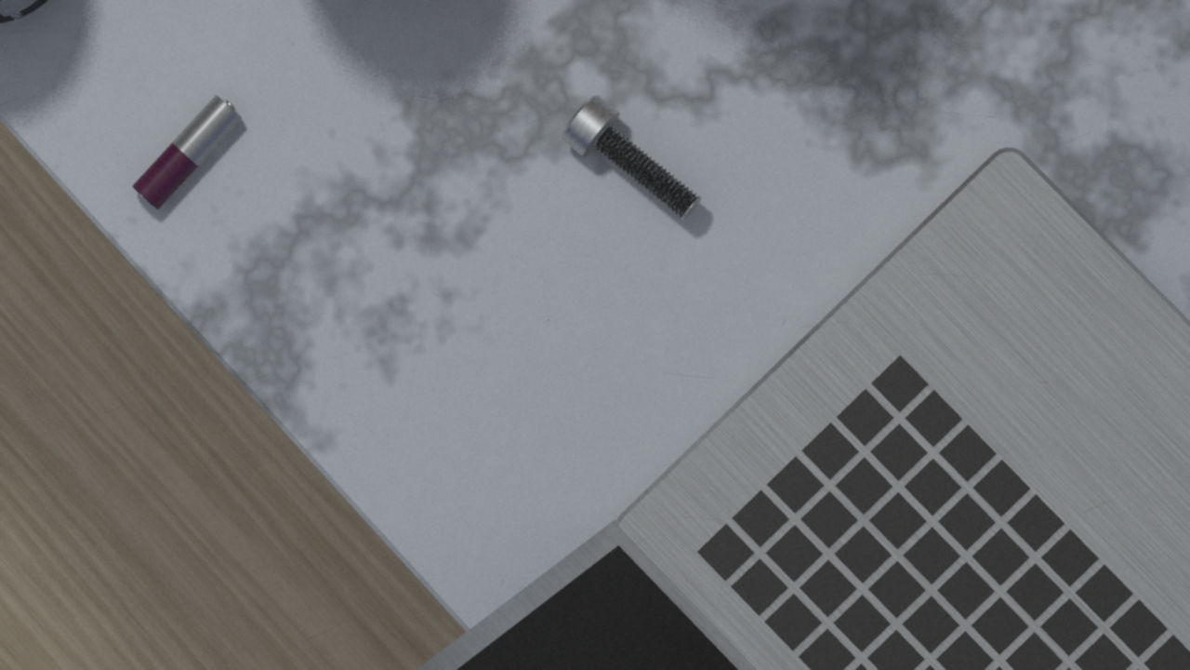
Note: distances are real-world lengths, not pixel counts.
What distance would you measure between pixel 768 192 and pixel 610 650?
0.20 meters

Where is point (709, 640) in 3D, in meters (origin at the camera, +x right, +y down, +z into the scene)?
(0.045, 0.119, 1.832)

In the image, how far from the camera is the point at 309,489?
2.60 meters

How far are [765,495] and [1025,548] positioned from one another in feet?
0.34

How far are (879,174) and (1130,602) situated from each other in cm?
19.6

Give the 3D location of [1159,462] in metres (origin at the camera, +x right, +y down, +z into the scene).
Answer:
(0.220, 0.050, 1.833)

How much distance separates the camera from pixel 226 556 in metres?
2.60

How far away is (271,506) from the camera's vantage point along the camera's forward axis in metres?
2.60

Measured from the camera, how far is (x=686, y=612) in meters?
1.84

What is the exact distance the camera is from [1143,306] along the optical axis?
6.033ft

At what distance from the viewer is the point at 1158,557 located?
1.83 metres

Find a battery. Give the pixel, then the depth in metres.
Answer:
[187, 152], 1.870 metres

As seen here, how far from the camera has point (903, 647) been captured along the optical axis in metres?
1.83

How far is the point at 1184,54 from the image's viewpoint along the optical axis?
73.15 inches

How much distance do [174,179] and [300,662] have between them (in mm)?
756
